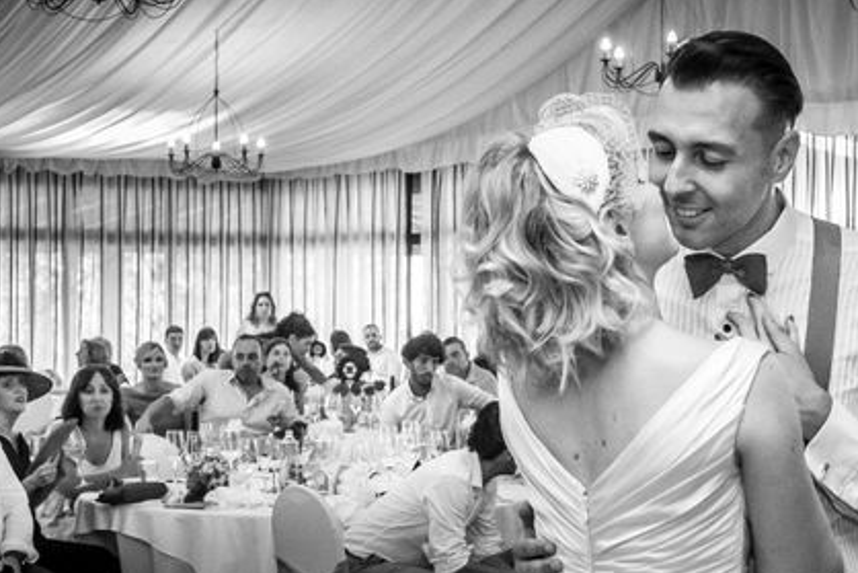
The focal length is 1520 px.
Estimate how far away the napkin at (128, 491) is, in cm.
615.6
